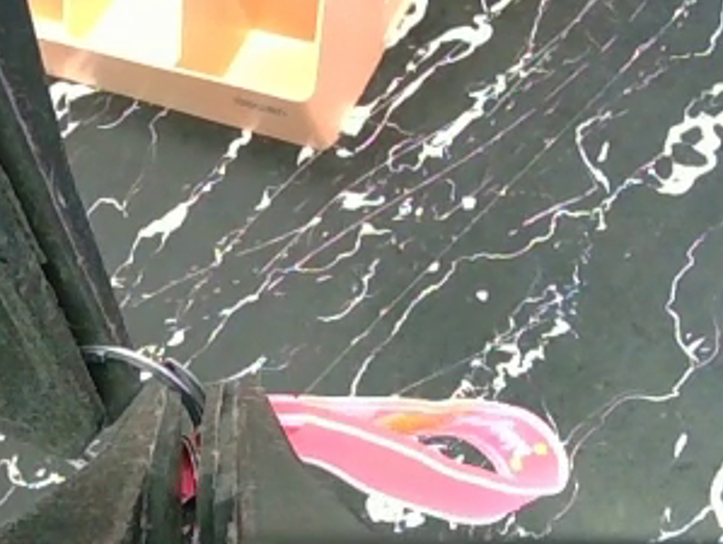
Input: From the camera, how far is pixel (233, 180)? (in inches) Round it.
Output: About 19 in.
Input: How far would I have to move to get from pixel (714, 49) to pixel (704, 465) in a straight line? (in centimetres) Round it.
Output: About 20 cm.
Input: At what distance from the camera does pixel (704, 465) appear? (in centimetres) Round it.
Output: About 38 cm.
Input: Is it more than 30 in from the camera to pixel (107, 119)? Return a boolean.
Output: False
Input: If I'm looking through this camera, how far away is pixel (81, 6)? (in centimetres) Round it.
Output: About 52 cm.
